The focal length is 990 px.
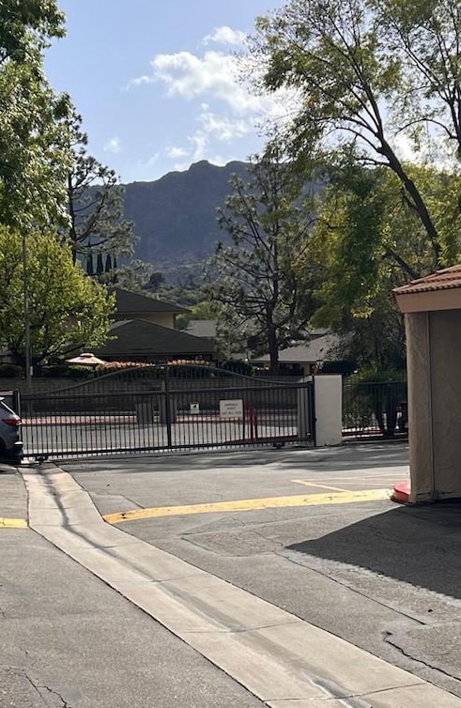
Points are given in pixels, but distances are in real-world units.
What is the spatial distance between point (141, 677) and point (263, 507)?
22.8ft

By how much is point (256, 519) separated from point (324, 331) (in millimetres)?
53824

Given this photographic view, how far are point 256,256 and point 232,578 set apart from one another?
42900 mm

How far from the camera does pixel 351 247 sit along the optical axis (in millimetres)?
30426

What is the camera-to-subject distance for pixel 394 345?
40.8 meters

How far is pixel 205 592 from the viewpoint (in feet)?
27.7

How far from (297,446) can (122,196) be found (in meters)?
50.9

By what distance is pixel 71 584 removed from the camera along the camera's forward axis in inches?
341

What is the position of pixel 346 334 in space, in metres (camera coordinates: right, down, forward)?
(5.40, -0.89, 45.83)

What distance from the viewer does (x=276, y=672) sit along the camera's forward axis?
20.6ft

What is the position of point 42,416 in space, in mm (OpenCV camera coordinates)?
(-4390, 1460, 23035)

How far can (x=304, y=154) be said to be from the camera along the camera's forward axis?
103ft

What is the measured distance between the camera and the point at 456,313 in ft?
43.1

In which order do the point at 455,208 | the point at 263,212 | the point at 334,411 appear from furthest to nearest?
the point at 263,212, the point at 455,208, the point at 334,411

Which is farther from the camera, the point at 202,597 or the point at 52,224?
the point at 52,224

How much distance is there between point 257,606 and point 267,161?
88.0 feet

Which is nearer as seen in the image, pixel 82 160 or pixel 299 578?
pixel 299 578

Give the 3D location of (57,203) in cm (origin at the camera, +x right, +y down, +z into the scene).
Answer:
(-400, -349, 2288)

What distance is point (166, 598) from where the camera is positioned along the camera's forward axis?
27.1ft

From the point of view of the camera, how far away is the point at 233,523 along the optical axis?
11.7 m

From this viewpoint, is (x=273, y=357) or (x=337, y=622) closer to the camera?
(x=337, y=622)

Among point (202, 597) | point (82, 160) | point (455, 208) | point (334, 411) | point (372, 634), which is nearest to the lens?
point (372, 634)

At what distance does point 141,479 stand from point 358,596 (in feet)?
30.8
